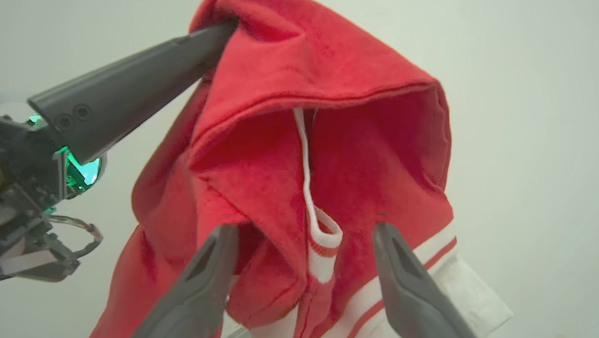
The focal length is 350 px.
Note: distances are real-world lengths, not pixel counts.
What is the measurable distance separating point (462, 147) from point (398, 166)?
0.409 meters

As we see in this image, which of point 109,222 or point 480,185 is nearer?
point 480,185

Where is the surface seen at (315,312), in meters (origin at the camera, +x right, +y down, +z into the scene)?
(0.006, 0.054, 0.123)

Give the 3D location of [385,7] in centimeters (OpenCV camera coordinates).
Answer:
(13.6, -25.0, 56.7)

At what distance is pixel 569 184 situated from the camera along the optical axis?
1.348 feet

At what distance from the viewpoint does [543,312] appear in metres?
0.456

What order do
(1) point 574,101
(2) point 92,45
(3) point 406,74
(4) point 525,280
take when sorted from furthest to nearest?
1. (2) point 92,45
2. (4) point 525,280
3. (1) point 574,101
4. (3) point 406,74

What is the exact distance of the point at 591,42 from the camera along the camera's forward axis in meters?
0.374

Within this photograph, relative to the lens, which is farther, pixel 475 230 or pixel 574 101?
pixel 475 230

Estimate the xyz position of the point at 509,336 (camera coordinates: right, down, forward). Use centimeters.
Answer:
(34.9, 27.2, 50.1)

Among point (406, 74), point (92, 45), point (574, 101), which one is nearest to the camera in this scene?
point (406, 74)

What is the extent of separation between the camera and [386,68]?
12.5 cm

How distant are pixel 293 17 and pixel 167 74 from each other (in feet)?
0.172

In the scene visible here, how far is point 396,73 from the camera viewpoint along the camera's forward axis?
4.90 inches

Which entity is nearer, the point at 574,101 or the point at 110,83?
the point at 110,83

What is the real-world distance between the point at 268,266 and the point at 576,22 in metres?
0.463

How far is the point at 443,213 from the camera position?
0.161 meters

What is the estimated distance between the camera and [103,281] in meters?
0.636

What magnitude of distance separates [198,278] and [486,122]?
1.645 ft

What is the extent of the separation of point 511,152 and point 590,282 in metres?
0.204

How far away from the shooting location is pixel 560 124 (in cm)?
41.1

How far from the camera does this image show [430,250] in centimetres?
15.4

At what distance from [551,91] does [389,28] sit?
0.852 ft
